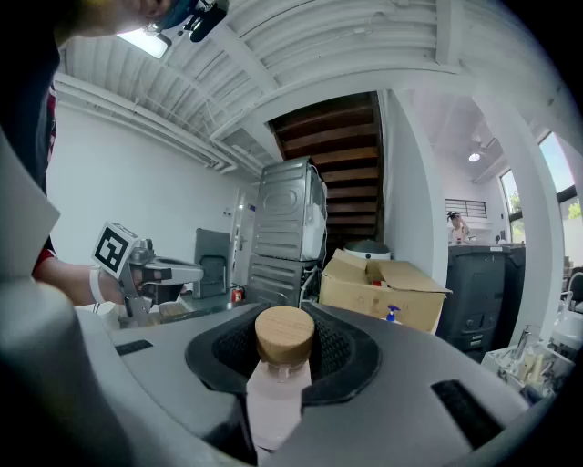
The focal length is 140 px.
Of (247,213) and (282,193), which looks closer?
(282,193)

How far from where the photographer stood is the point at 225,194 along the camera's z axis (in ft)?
8.00

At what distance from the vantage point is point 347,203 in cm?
207.9

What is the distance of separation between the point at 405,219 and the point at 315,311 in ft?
4.48

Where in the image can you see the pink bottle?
[273,400]

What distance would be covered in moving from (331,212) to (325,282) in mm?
1774

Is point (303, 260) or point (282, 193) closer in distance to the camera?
point (303, 260)

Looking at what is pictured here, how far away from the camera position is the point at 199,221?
203.3 centimetres

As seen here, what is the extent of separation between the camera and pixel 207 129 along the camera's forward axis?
1.55 metres

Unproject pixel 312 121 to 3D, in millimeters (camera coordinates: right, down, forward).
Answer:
(249, -1270, 1319)

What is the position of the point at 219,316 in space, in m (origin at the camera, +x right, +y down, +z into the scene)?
(-0.045, 0.053, 0.073)

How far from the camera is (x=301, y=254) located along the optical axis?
3.199 ft

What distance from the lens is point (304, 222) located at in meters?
1.00

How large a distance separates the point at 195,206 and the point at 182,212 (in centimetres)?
23.7

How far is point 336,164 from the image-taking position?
1670mm

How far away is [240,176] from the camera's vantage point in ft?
8.73

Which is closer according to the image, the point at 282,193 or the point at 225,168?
the point at 282,193

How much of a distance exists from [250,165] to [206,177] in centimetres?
83.1
